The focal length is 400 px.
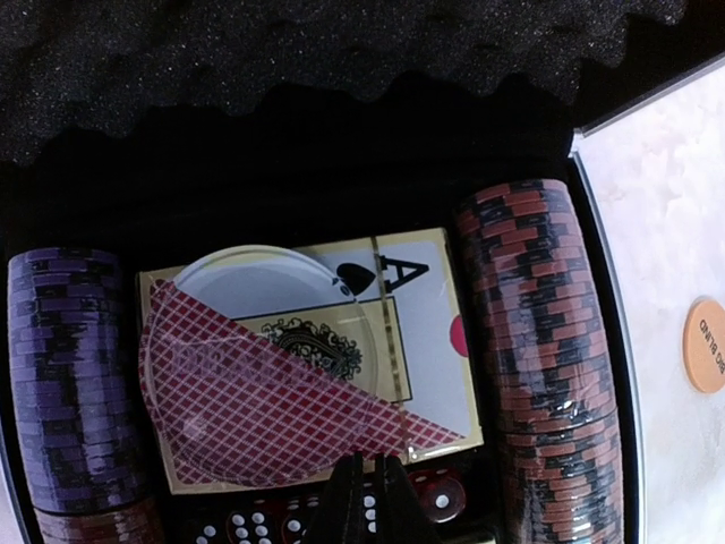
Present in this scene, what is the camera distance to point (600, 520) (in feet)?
0.275

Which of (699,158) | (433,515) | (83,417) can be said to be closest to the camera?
(83,417)

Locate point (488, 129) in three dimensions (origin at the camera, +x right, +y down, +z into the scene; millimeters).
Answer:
(37, -43, 111)

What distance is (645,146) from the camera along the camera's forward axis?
0.172 m

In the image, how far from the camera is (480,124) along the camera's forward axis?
11.0 cm

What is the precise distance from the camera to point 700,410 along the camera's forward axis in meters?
0.143

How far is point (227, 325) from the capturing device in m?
0.101

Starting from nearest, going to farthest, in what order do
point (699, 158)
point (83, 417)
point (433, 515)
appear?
point (83, 417) < point (433, 515) < point (699, 158)

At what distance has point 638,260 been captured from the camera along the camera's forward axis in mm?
155

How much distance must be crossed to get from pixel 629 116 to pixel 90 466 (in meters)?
0.272

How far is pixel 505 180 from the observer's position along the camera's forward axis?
108mm

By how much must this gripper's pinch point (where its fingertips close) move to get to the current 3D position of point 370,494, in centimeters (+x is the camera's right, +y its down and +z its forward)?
(0.1, 1.2, 0.7)

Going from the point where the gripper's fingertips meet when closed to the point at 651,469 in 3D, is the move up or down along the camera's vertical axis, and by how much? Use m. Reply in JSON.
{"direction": "down", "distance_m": 0.039}

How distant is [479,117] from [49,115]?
0.391 ft

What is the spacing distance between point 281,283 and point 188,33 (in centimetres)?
6.7

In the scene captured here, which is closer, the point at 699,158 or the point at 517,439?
the point at 517,439

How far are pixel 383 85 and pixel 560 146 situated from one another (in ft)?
0.203

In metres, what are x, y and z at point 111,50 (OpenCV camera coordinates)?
(-0.052, -0.046, 0.063)

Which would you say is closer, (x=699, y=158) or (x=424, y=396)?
(x=424, y=396)

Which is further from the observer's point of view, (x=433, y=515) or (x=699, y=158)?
(x=699, y=158)

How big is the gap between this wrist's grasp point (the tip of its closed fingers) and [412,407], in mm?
21

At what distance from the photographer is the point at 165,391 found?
0.311 ft

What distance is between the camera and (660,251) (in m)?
0.158

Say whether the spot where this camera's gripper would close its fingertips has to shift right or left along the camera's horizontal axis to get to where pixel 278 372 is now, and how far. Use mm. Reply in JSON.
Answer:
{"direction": "left", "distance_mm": 24}

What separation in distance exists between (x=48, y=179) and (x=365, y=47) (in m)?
0.095

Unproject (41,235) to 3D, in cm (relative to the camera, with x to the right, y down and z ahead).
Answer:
(-9.1, -1.1, 8.7)

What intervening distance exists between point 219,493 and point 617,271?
17.4 centimetres
